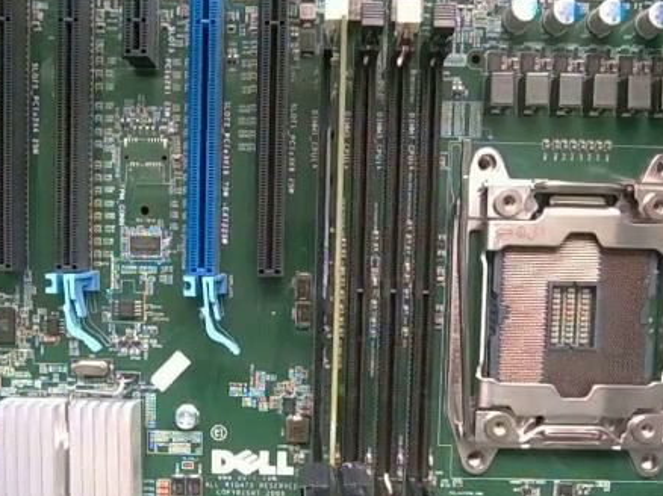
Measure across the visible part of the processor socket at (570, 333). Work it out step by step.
Physical span ~ 8.4 cm
Edge pixels: (568, 448), (573, 182)
Span in the image = sqrt((573 - 568)**2 + (448 - 182)**2) = 266 px
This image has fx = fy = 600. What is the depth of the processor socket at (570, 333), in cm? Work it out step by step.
Depth = focal length * physical span / span in the image = 600 * 8.4 / 266 = 18.9 cm
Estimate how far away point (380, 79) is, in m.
0.184
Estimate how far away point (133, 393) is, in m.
0.192
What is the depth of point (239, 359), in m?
0.191
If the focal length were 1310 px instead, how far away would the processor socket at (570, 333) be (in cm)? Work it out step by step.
Depth = focal length * physical span / span in the image = 1310 * 8.4 / 266 = 41.4 cm
